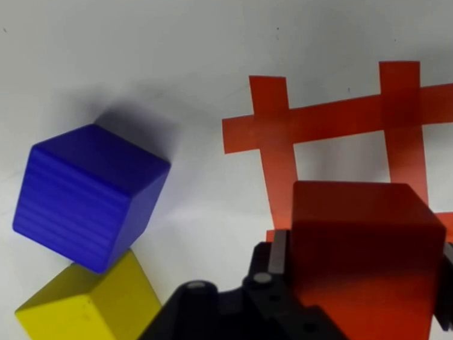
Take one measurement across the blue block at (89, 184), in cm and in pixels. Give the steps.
True size ≈ 6.9 cm
Endpoints: (55, 252), (116, 134)
Size in pixels = √((116 - 55)² + (252 - 134)²) = 133 px
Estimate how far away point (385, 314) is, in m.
0.144
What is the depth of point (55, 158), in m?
0.185
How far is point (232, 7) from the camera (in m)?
0.196
